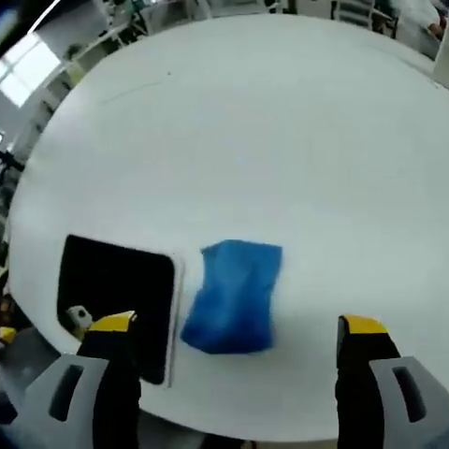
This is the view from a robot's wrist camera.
[request] Tell me how wide the soft blue cleaning cloth is. Round it. Spell it out.
[reply] Seven centimetres.
[request] please estimate depth for the soft blue cleaning cloth
Round it. Spell it out.
[reply] Fifteen centimetres.
